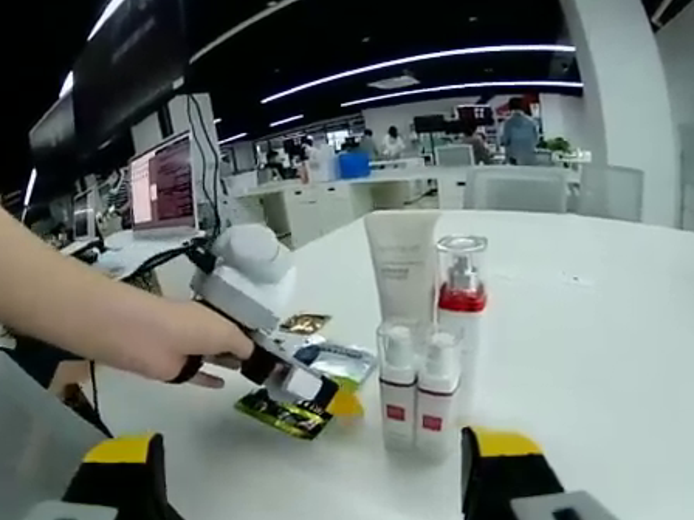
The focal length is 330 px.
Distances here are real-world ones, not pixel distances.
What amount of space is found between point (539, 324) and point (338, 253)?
0.53 meters

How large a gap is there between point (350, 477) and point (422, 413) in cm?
8.3

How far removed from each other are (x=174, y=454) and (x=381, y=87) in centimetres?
570.7

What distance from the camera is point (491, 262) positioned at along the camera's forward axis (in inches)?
24.33

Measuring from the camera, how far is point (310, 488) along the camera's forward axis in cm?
21.4

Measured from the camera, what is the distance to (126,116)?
544mm

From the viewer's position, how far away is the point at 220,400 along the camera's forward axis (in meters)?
0.33

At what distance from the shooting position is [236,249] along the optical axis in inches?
8.96

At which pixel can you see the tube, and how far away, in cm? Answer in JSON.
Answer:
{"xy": [398, 266], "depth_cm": 25.4}

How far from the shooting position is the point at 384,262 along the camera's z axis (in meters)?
0.26

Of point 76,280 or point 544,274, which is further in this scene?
point 544,274

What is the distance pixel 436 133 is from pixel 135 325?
489.9 cm

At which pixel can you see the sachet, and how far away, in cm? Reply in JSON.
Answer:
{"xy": [282, 413], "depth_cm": 30.0}

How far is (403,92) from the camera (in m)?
5.02

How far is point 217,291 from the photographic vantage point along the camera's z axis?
226mm

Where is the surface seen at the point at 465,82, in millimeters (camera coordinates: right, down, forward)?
(2016, -2955, 4587)

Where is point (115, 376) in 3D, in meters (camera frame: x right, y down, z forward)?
(-0.359, 0.178, 0.390)

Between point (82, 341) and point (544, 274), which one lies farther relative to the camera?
point (544, 274)

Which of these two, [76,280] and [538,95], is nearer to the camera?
[76,280]

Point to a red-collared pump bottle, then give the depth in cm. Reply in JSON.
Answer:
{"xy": [459, 290], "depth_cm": 23.2}

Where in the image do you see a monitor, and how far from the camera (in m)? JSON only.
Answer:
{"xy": [161, 181], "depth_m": 0.684}
